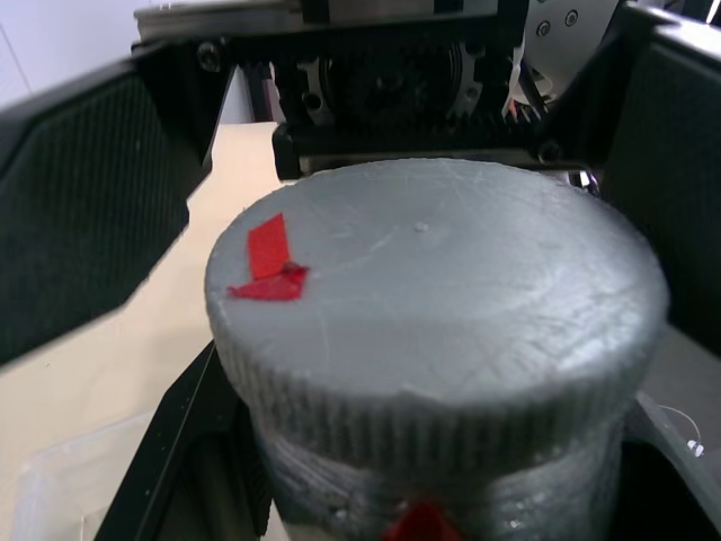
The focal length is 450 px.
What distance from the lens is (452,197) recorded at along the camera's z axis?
63 millimetres

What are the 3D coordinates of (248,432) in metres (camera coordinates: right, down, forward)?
(-0.017, 0.024, 0.064)

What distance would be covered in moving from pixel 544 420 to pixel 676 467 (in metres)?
0.03

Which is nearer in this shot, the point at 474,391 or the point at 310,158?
the point at 474,391

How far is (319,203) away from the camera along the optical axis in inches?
2.64

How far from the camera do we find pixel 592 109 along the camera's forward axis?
76 millimetres

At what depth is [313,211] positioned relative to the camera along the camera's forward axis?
0.07 m

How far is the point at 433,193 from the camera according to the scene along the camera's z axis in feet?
0.21

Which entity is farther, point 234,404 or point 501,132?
point 501,132

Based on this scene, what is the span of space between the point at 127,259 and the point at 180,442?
1.07 inches

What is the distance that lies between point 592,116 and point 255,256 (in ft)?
0.20

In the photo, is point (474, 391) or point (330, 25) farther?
point (330, 25)

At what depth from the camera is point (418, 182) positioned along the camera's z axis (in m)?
0.07

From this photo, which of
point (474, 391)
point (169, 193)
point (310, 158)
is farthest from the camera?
point (310, 158)

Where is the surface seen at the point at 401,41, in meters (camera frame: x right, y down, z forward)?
(0.008, -0.045, 0.086)

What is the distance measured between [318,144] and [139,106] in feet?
0.14

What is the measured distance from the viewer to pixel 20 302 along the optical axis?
0.05 metres

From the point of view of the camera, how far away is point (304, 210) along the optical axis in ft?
0.22

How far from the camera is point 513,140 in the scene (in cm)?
9.4

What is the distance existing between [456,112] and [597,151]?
32 mm

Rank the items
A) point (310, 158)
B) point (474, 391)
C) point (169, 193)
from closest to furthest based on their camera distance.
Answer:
point (474, 391), point (169, 193), point (310, 158)

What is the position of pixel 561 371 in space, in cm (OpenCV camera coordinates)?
(2.2, 1.1, 4.8)

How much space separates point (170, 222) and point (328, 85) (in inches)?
1.82
